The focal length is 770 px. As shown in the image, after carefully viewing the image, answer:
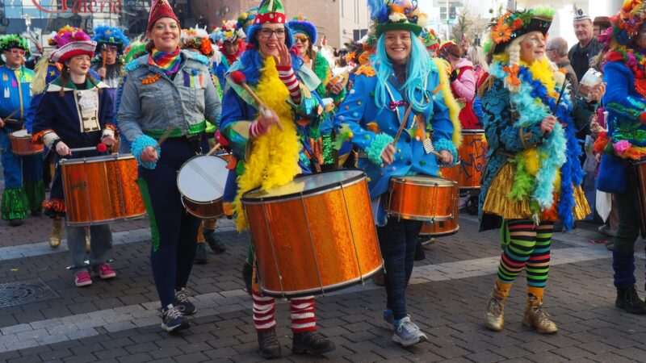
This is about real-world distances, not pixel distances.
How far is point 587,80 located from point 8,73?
27.7 feet

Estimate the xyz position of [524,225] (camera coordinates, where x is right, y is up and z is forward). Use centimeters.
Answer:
(127, -28, 486)

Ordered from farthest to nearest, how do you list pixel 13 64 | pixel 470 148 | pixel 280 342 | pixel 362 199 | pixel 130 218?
pixel 13 64 → pixel 470 148 → pixel 130 218 → pixel 280 342 → pixel 362 199

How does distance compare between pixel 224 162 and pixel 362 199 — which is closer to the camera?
pixel 362 199

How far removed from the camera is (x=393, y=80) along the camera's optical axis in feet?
15.9

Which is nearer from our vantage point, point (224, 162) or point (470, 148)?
point (224, 162)

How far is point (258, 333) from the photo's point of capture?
4.60 metres

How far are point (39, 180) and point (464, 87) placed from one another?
575 cm

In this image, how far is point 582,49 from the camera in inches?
390

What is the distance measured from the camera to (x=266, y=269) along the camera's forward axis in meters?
4.07

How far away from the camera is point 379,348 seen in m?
4.70

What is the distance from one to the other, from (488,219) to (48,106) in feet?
12.9

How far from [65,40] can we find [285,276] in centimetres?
391

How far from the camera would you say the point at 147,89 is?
5188 millimetres

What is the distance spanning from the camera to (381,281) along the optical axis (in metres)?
6.21

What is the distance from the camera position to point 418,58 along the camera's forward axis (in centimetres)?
483

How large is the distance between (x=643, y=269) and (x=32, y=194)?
7621 millimetres

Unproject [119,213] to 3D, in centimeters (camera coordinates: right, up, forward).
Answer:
(-161, -25, 609)

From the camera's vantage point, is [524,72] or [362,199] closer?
[362,199]

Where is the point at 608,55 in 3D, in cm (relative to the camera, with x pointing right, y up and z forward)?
(203, 90, 548)

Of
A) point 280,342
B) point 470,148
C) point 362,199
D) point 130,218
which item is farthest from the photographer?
point 470,148

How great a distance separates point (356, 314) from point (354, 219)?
1588 mm

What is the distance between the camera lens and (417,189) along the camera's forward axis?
14.9 ft
